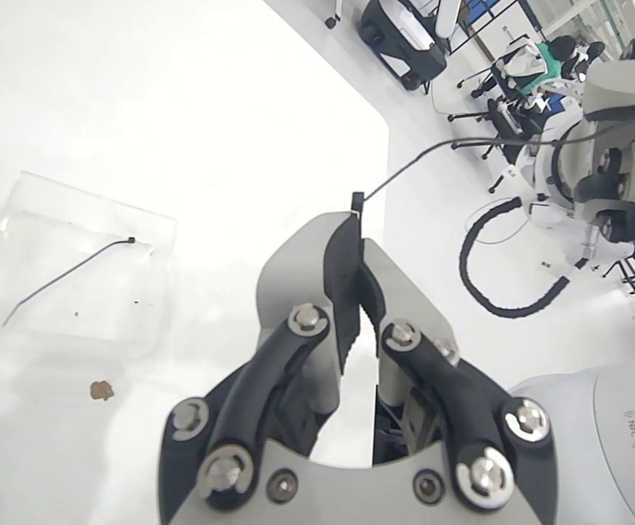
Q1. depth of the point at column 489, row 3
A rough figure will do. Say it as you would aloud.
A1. Three hundred sixty-three centimetres.

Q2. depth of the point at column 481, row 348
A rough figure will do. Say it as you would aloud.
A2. Two hundred ten centimetres.

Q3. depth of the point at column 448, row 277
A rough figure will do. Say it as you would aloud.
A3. Two hundred sixteen centimetres.

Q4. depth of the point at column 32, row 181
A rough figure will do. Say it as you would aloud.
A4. Twenty-five centimetres.

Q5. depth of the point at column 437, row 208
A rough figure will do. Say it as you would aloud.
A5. Two hundred thirty-eight centimetres.

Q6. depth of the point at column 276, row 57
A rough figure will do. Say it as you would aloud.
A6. Fifty centimetres.

